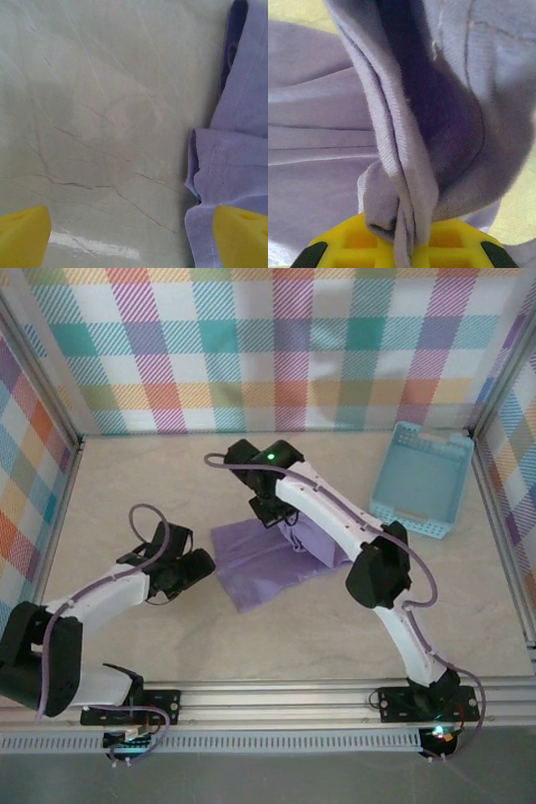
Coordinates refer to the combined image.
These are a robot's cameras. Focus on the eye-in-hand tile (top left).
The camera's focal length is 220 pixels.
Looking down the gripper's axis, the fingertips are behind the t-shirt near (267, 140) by 7 cm.
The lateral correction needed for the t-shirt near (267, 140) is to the right.
